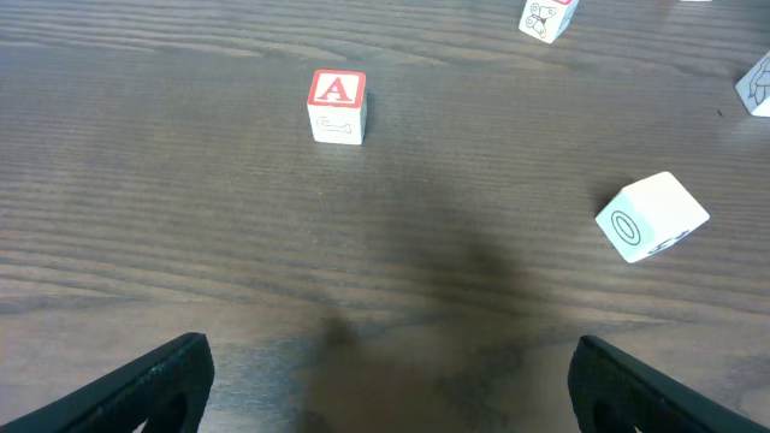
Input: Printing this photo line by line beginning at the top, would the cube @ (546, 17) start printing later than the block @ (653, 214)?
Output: no
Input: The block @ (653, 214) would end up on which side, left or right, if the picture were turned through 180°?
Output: left
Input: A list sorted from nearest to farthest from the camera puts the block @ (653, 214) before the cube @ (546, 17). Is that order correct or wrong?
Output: correct
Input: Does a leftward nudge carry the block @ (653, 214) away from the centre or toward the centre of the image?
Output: toward the centre
